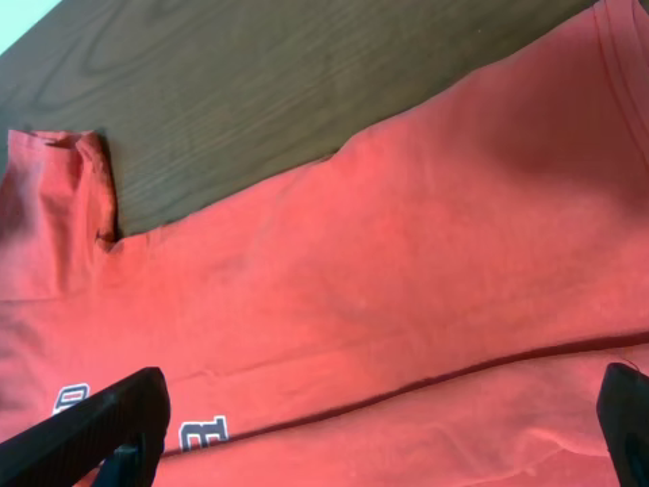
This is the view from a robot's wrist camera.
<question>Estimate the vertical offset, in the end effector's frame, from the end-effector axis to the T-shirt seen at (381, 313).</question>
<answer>8.2 centimeters down</answer>
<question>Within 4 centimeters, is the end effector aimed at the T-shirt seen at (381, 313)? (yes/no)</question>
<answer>No</answer>
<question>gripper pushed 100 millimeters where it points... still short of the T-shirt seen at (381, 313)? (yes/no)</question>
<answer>Yes</answer>
